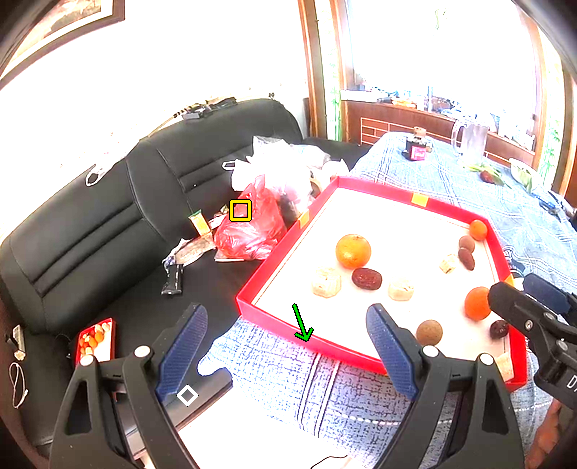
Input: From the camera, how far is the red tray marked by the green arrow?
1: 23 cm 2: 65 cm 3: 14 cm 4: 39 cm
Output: 3: 14 cm
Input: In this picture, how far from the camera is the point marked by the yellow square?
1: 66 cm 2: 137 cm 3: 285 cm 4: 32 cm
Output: 1: 66 cm
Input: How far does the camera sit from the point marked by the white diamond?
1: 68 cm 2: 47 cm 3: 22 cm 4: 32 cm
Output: 2: 47 cm
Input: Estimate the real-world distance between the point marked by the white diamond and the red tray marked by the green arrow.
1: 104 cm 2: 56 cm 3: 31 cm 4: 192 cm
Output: 2: 56 cm
